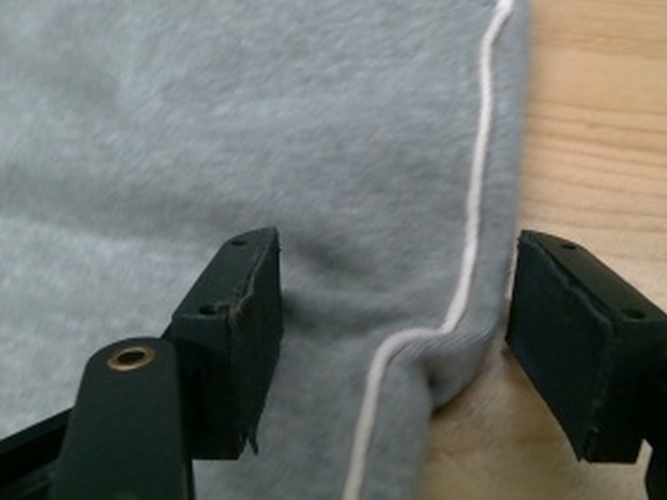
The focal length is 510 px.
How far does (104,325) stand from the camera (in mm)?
107

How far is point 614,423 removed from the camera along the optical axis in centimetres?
6.9

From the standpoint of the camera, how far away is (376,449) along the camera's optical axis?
84mm

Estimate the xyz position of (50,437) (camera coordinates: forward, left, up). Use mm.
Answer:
(67, 36, -24)

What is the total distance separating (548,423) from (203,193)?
9.0 cm

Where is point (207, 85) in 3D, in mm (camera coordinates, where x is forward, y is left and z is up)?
(148, 36, 47)

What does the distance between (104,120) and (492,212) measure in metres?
0.11

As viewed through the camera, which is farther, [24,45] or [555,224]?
[24,45]

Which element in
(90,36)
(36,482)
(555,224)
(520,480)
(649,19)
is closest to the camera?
(36,482)

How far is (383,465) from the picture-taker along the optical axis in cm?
8.3

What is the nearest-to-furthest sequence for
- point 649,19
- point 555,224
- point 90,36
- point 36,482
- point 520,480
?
point 36,482 < point 520,480 < point 555,224 < point 649,19 < point 90,36

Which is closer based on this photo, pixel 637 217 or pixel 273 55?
pixel 637 217

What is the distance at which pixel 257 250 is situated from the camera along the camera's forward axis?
90 millimetres

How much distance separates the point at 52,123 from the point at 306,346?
113 mm

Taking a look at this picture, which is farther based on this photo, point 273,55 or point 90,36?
point 90,36

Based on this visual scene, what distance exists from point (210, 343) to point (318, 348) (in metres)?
0.03

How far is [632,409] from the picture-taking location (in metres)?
0.07

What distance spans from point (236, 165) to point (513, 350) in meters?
0.07

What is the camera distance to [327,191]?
0.11m

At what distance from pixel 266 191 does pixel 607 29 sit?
10.9 centimetres

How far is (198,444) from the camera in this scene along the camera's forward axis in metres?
0.07

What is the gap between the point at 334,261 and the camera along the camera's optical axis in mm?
102

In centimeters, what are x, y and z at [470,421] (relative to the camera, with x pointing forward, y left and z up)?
(10.2, -2.8, -3.5)
